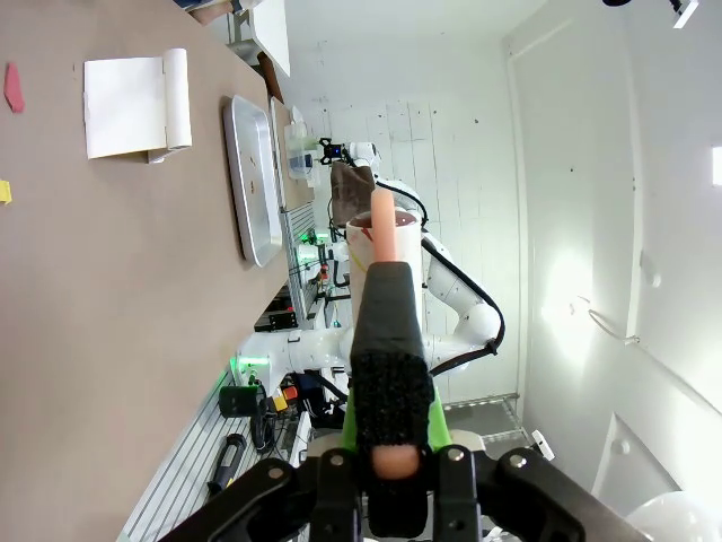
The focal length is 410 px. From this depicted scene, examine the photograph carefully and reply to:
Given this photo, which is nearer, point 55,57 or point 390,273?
point 390,273

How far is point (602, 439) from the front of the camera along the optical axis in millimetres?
2404

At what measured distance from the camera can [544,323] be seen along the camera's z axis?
350.4cm

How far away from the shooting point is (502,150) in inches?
144.63

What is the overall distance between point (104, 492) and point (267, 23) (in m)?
1.36

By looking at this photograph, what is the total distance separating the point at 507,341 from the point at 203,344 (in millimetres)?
3992

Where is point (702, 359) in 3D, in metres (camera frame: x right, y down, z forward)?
(1.630, 0.395, 1.444)

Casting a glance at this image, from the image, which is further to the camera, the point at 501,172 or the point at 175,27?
the point at 501,172

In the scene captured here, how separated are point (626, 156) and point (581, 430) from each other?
2.07 m

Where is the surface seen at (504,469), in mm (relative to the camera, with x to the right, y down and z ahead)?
(36, 48, 90)

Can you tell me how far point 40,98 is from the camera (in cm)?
24.4

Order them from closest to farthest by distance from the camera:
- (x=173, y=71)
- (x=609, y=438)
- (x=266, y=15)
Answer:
(x=173, y=71) → (x=266, y=15) → (x=609, y=438)

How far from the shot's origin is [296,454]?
1187 millimetres

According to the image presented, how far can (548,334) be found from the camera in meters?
3.39

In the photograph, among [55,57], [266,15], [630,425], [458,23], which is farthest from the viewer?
[458,23]

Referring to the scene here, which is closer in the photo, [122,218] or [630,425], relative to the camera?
[122,218]

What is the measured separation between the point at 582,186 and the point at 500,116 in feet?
4.58

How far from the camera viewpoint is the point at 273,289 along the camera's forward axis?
1019mm

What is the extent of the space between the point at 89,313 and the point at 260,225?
64.9cm

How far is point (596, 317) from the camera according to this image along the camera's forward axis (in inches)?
99.05

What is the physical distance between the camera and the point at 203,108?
2.068 ft

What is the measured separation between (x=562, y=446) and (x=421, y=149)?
3.00 metres

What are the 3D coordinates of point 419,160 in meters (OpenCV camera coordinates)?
(0.544, -1.097, 3.747)
